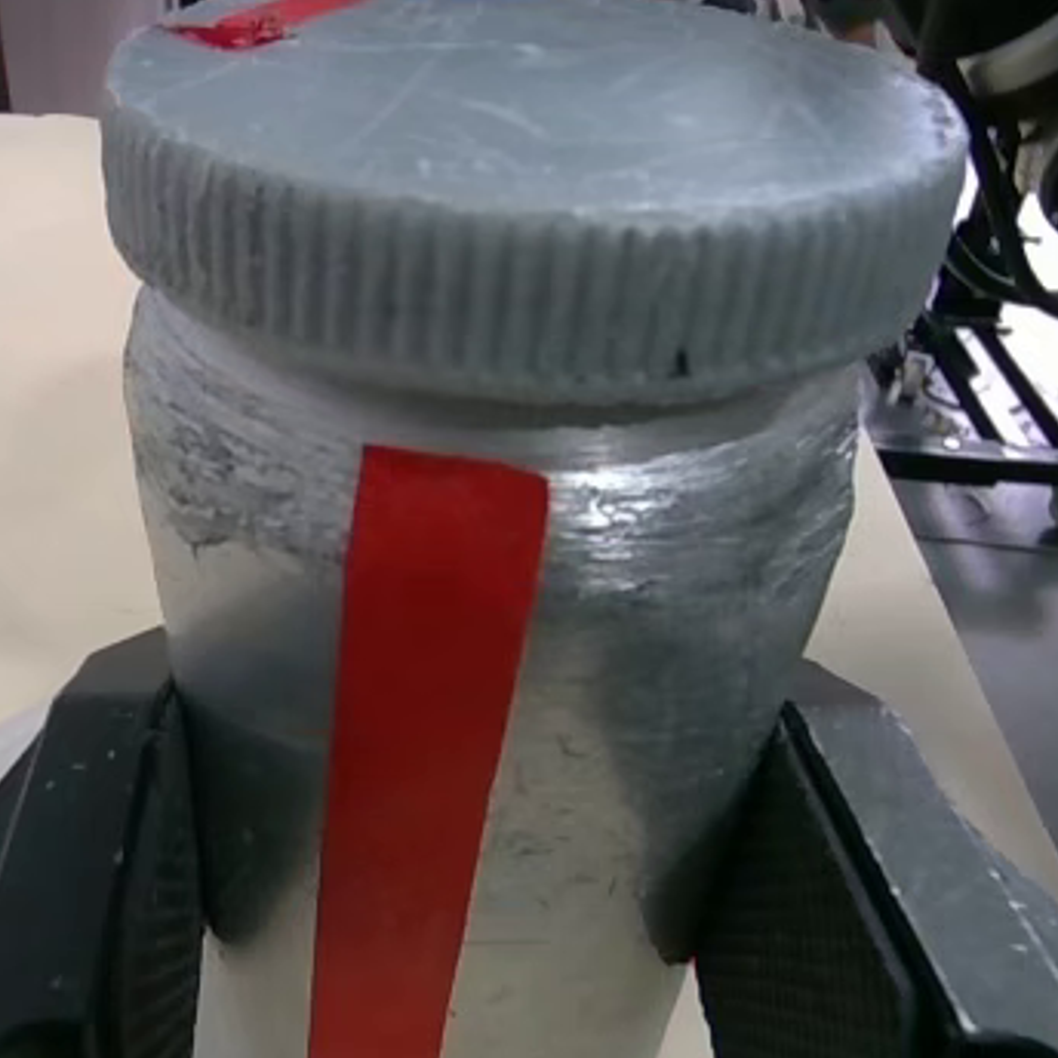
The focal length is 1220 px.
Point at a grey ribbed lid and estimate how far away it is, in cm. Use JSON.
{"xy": [499, 189], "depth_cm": 5.6}
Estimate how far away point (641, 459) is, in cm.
6.0
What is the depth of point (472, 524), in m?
0.060
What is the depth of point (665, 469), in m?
0.060
